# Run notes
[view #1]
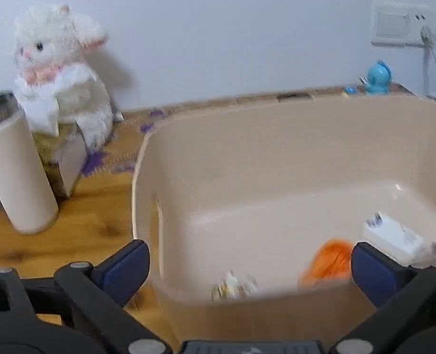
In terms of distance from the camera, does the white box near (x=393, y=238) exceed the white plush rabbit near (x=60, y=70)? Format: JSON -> {"result": false}
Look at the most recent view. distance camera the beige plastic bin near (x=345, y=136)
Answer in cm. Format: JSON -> {"result_cm": 35.4}
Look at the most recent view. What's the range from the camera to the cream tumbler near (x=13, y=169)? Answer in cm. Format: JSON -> {"result_cm": 33.3}
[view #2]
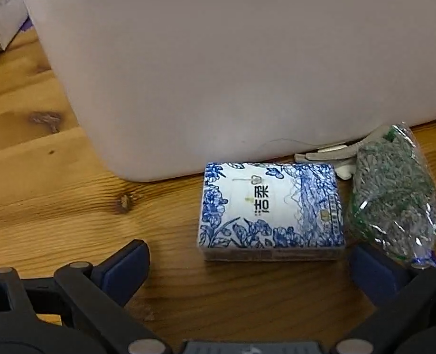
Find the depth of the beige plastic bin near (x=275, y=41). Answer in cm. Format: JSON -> {"result_cm": 12.9}
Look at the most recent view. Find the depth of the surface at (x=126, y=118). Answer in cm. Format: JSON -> {"result_cm": 15.1}
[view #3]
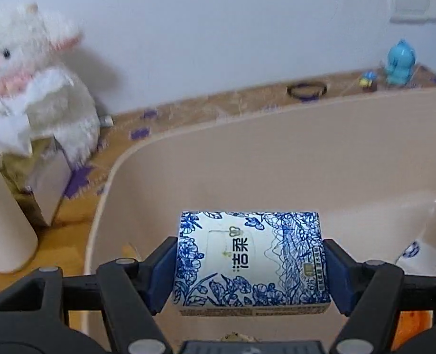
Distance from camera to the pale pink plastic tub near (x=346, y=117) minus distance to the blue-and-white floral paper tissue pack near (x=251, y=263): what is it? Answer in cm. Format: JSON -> {"result_cm": 12.2}
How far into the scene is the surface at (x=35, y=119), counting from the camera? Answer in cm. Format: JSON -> {"result_cm": 38.6}
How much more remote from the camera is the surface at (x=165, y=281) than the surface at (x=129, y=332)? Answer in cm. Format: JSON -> {"result_cm": 5.4}
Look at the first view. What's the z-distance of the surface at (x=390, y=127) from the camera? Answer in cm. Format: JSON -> {"result_cm": 35.2}
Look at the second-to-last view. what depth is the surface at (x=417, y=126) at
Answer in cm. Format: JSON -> {"result_cm": 21.1}
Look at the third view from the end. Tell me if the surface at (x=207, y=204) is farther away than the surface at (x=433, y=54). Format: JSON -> {"result": false}
